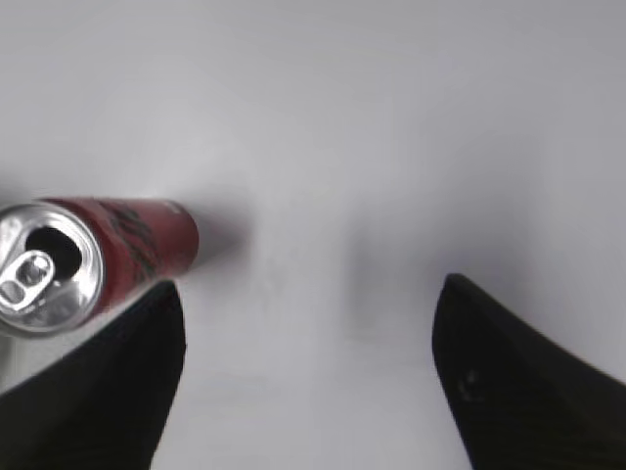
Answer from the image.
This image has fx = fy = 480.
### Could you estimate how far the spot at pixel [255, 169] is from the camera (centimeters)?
31 cm

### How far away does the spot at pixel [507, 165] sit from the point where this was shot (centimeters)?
31 cm

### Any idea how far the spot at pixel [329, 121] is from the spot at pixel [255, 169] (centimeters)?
6 cm

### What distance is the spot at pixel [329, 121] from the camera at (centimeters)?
31 cm

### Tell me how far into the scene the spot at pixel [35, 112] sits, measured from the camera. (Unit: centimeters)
31 cm

